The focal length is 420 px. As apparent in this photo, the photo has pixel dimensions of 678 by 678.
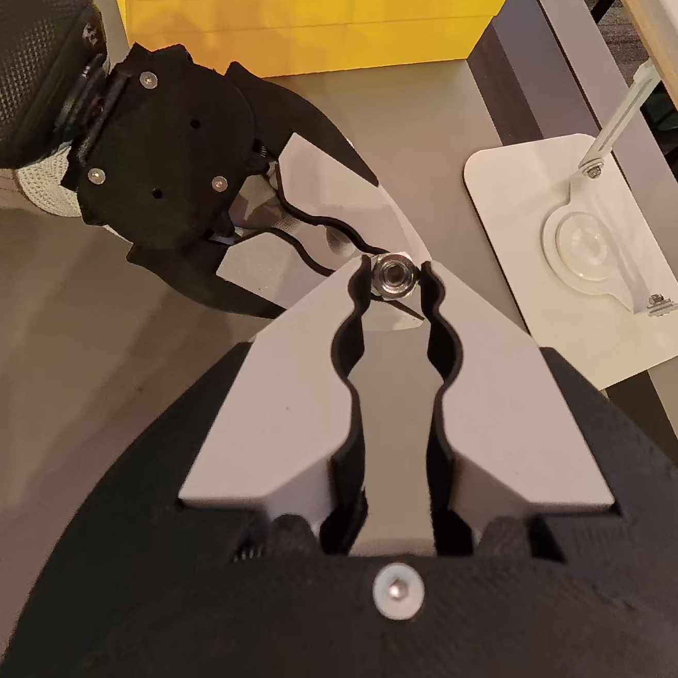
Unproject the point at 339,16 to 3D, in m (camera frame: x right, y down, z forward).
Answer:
(0.002, -0.239, 0.289)

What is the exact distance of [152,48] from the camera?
28.6 cm

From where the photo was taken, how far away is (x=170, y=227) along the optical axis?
17.0cm

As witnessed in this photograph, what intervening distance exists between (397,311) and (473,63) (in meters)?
0.332

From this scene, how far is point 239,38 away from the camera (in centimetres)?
29.1

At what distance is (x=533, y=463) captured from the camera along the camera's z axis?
0.067 metres

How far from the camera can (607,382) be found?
312mm

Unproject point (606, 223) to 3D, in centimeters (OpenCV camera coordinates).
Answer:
(24.4, -10.6, 33.7)

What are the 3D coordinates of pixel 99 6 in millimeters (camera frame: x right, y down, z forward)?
(-182, -262, 333)

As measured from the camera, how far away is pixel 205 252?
0.178m

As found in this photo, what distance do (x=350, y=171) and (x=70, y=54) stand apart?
0.101m

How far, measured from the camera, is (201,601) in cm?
5.4

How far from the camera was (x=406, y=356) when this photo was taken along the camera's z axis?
0.303 m

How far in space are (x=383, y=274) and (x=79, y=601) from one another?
0.108 meters

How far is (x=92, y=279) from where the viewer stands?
29.1cm
